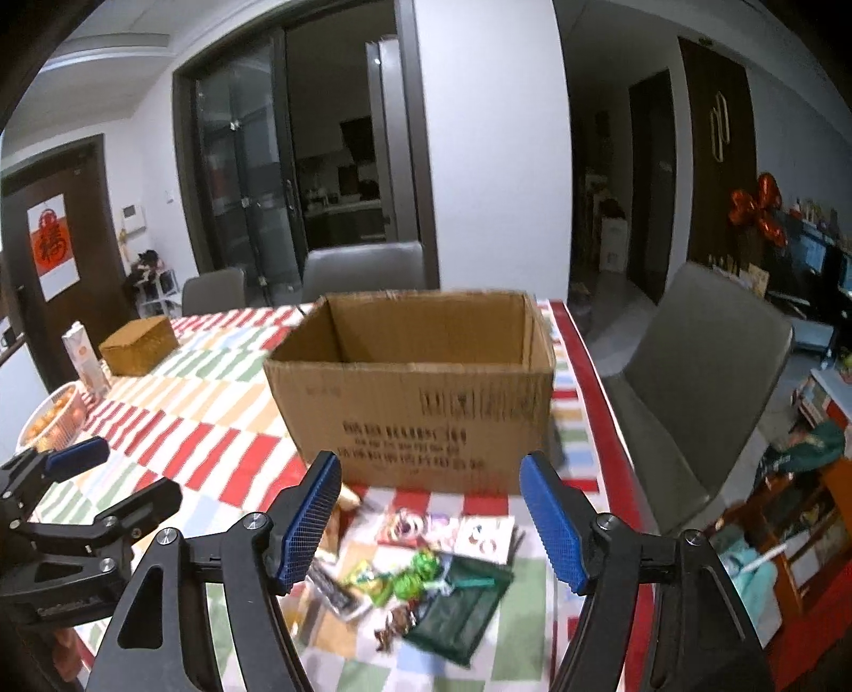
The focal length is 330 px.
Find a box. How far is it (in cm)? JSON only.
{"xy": [427, 390], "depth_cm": 22.8}
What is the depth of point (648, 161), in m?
2.117
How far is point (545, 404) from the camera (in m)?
0.220
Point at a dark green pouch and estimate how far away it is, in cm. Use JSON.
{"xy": [451, 630], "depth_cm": 18.2}
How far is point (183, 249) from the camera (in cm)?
159.2
